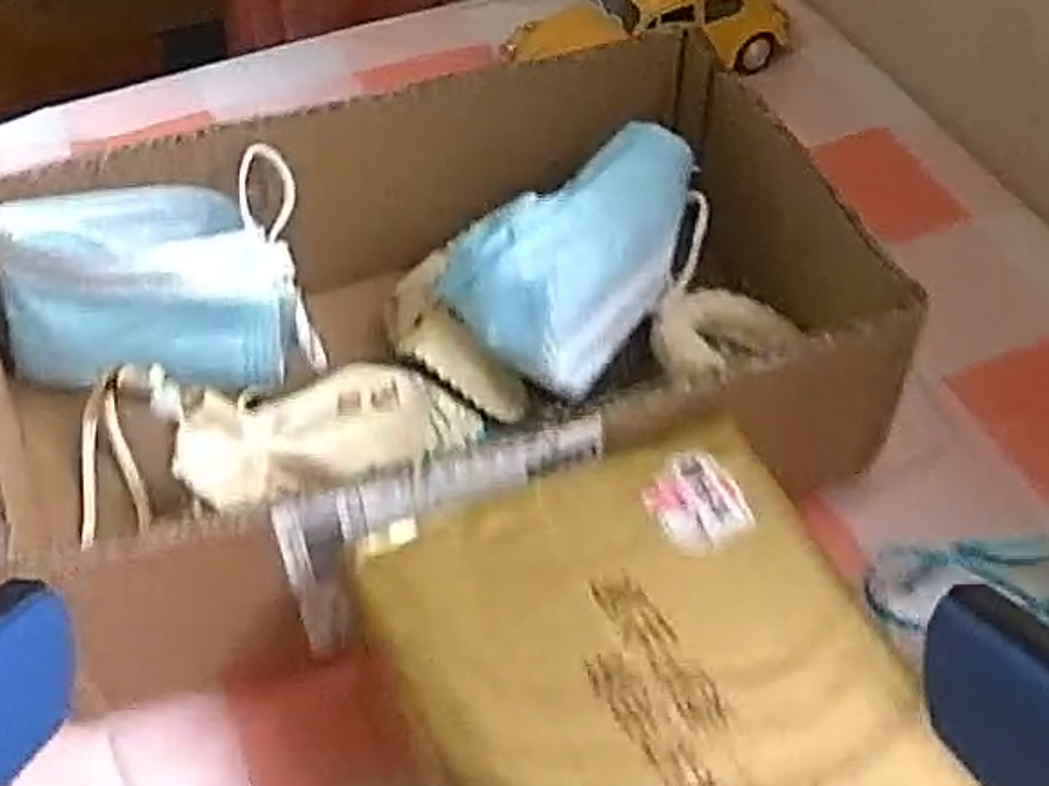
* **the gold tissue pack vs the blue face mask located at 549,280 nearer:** gold tissue pack
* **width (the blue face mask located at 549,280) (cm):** 4.6
